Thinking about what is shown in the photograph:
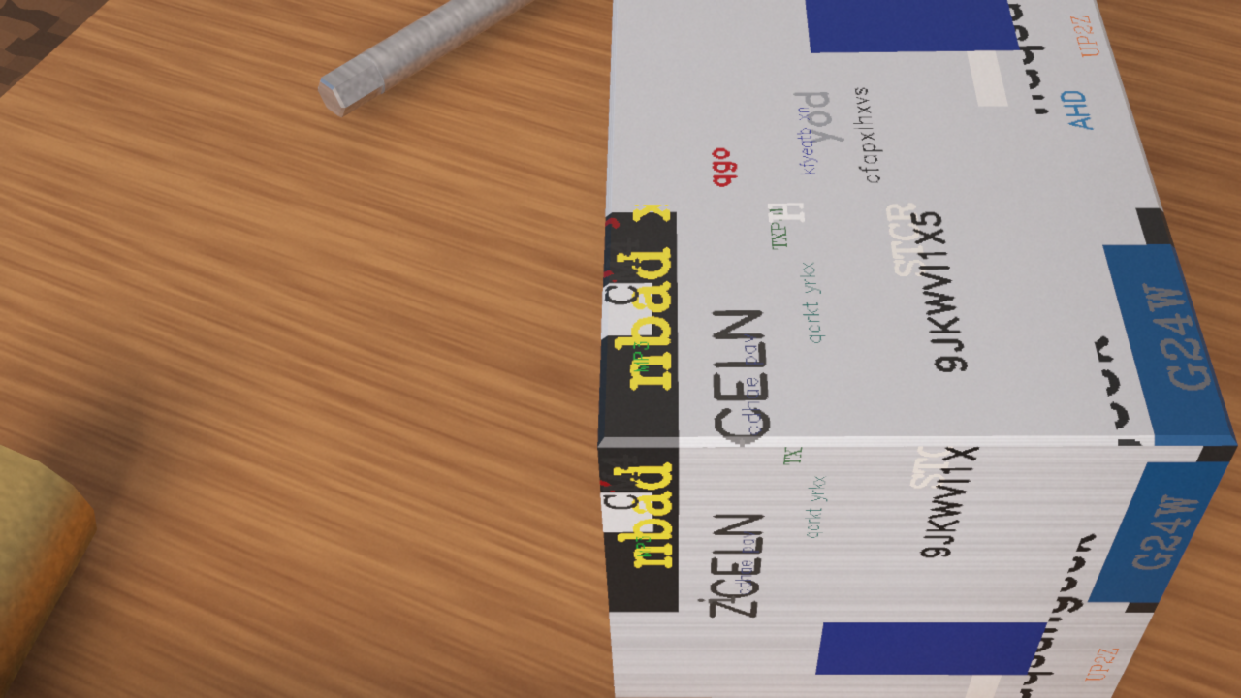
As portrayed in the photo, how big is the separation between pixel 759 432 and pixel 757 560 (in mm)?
24

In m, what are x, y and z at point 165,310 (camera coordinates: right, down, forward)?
(-0.080, -0.007, 0.253)

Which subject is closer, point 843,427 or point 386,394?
point 843,427

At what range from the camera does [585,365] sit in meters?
0.242

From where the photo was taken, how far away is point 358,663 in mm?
207

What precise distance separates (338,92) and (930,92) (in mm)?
124

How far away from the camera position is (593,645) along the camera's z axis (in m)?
0.208

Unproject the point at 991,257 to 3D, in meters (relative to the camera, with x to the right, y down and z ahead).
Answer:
(0.044, -0.011, 0.171)

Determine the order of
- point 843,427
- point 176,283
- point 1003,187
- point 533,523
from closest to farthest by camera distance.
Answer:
point 843,427
point 1003,187
point 533,523
point 176,283

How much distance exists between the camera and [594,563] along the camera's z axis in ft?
0.711

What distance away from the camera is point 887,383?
160 millimetres

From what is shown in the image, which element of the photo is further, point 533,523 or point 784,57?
point 533,523

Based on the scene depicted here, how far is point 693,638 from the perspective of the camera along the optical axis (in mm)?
188

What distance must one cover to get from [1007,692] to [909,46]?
9.0cm

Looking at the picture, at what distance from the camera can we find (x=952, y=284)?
169 millimetres

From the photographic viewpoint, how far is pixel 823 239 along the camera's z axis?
0.571 ft

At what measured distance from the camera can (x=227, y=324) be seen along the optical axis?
0.250 meters

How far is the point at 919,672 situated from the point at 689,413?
0.061 metres

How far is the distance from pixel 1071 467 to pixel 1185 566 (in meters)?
0.068

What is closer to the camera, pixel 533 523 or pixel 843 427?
pixel 843 427

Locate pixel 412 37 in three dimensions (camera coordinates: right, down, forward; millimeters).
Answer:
(-40, -60, 278)

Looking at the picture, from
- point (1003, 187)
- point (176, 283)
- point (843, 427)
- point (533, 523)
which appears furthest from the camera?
point (176, 283)

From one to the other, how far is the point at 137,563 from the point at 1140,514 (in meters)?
0.145
